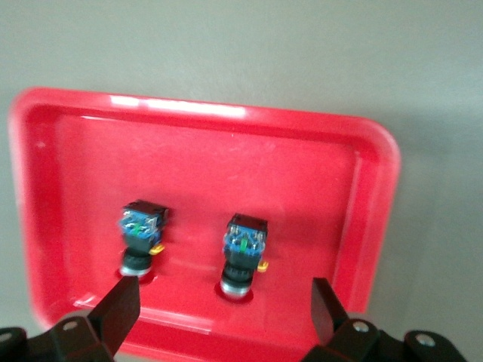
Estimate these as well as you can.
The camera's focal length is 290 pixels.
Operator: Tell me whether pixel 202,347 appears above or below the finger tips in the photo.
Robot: Below.
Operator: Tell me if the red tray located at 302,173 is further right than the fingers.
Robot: Yes.
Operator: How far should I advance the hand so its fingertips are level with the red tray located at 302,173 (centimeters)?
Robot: Approximately 10.5 cm.
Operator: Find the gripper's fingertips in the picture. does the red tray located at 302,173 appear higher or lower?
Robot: Higher.
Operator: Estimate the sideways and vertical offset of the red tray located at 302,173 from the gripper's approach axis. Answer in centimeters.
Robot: Right 6.3 cm, up 6.3 cm.
